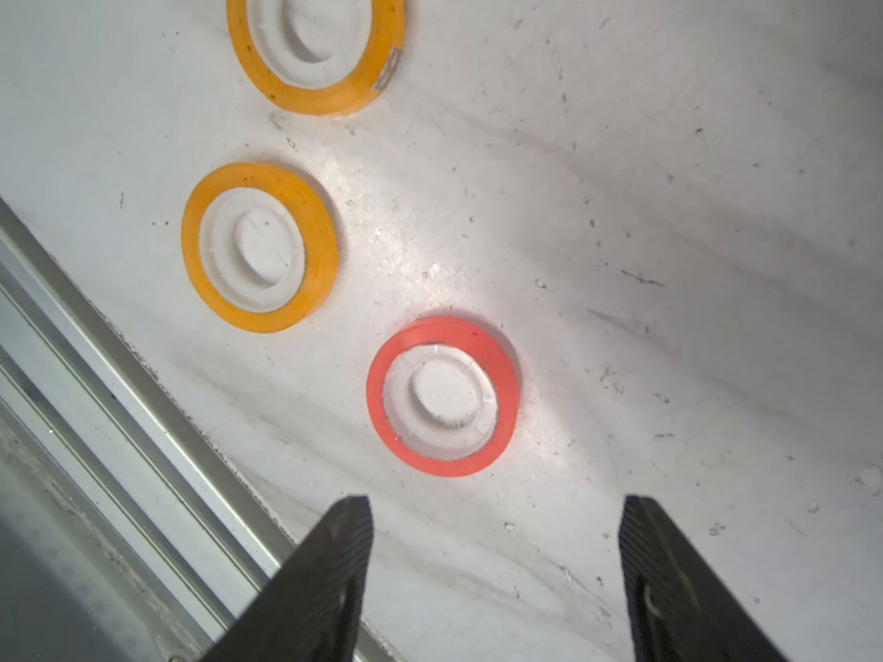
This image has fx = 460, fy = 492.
Input: In this image, is the red tape roll at <443, 397> less than 40 millimetres from the tips of the fingers?
Output: no
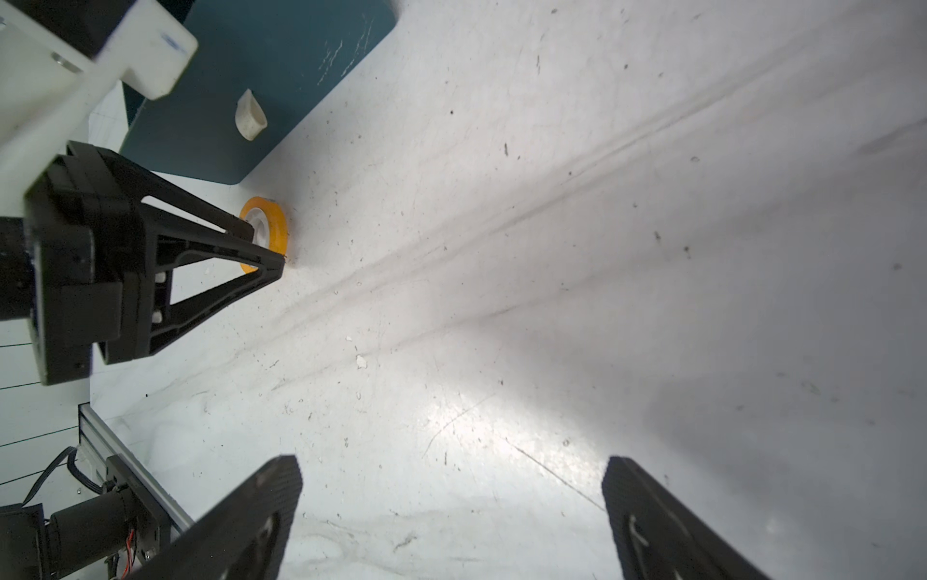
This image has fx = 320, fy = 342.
Input: In this image, is the tape less than 80 millimetres from the tips of the fingers?
Output: no
